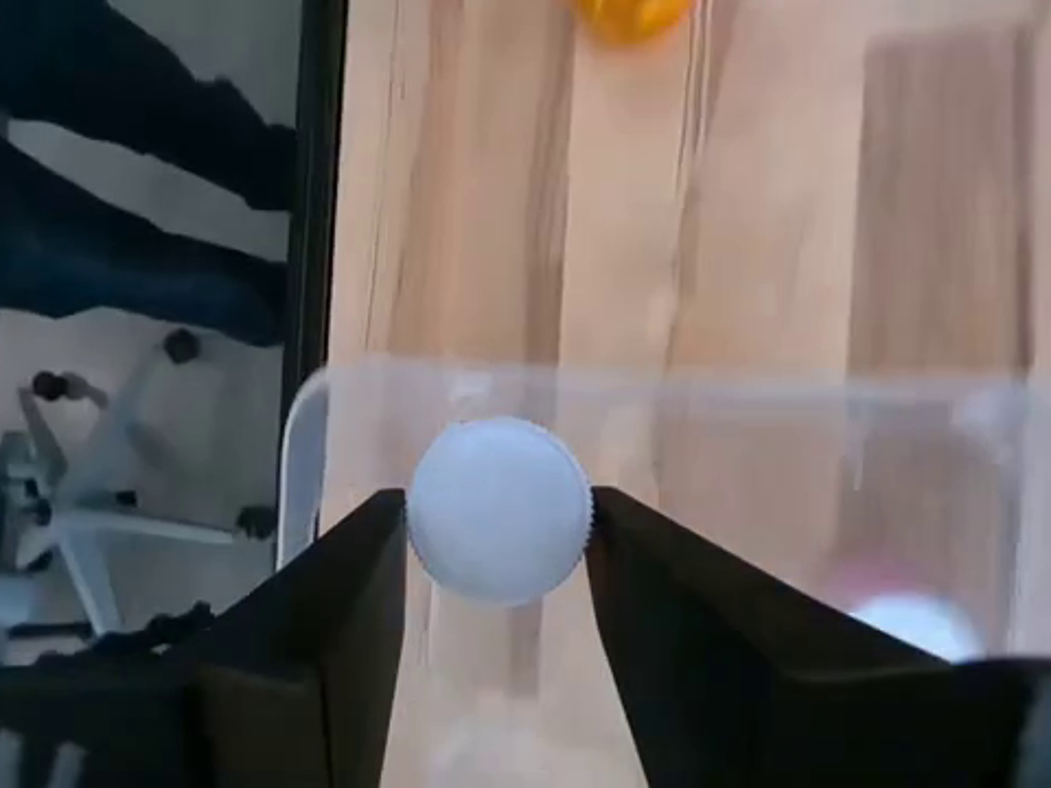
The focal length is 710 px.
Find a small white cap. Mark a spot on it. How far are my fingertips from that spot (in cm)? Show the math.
Where the fingertips would meet: at (508, 516), depth ≈ 10.9 cm
Small white cap: at (500, 484), depth ≈ 9.7 cm
Ahead = object depth - fingertip depth = 9.7 - 10.9 = -1.2 cm
Right of the fingertips ≈ -0.2 cm
Down from the fingertips ≈ -0.6 cm
Straight-line distance = √(ahead² + right² + down²) = √((-1.2)² + (-0.2)² + (-0.6)²) = 1.4 cm
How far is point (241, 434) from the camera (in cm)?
133.7
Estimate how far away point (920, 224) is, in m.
0.201
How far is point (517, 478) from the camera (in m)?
0.097
